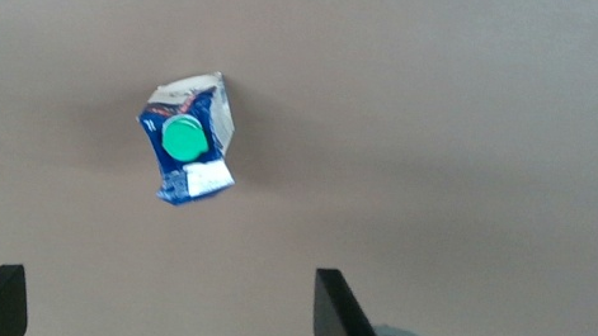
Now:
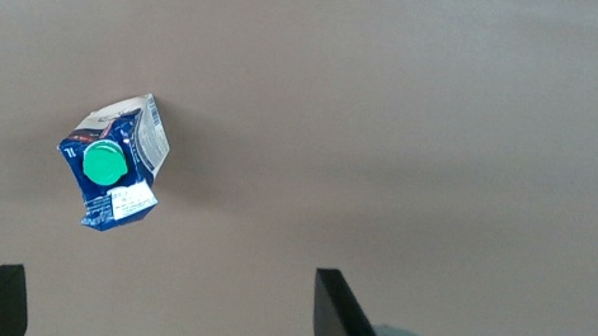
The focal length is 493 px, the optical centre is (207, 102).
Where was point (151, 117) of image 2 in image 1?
[220, 95]
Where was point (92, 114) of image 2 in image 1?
[161, 88]
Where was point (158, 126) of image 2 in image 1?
[225, 105]
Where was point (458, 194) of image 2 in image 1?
[529, 200]
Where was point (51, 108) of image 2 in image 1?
[119, 79]
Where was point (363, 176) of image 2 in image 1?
[430, 173]
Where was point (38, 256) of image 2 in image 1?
[96, 224]
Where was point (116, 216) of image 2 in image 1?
[191, 192]
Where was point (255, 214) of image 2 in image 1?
[315, 202]
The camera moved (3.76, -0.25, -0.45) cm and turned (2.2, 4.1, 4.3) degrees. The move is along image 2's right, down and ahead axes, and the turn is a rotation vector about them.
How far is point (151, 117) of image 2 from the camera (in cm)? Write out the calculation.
In image 1: (220, 95)
Lens distortion: small
With the camera's turn undone = (220, 95) rotated by (-2.2, -4.1, -4.3) degrees = (185, 114)
Disparity in x = 185 − 151 = 34 px
Pixels from centre = 185 − 207 = -22 px
Depth = (focal length × move right − pixels from centre × move ahead) ÷ disparity = (493 × 3.76 − (-22) × (-0.45)) ÷ 34 = (1853.68 − 9.9) ÷ 34 = 1843.78 ÷ 34 = 54.2 cm
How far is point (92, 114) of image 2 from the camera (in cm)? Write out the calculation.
In image 1: (161, 88)
Lens distortion: small
With the camera's turn undone = (161, 88) rotated by (-2.2, -4.1, -4.3) degrees = (125, 112)
Disparity in x = 125 − 92 = 33 px
Pixels from centre = 125 − 207 = -82 px
Depth = (focal length × move right − pixels from centre × move ahead) ÷ disparity = (493 × 3.76 − (-82) × (-0.45)) ÷ 33 = (1853.68 − 36.9) ÷ 33 = 1816.78 ÷ 33 = 55.1 cm
